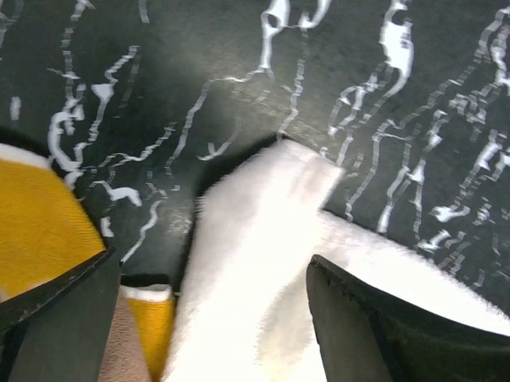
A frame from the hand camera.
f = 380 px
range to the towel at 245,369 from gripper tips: 9.2 centimetres
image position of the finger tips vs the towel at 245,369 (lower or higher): higher
